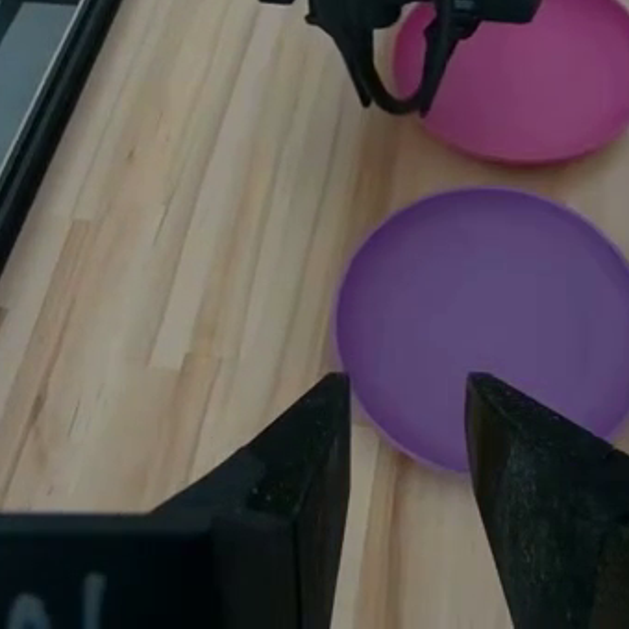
For someone being photographed and looking back at this camera, is the purple plate at pixel <493, 289> on their left or right?
Left.
For the purple plate at pixel <493, 289> to come early in a sideways sweep across the picture, which side should the sweep start on, left or right?
Right.
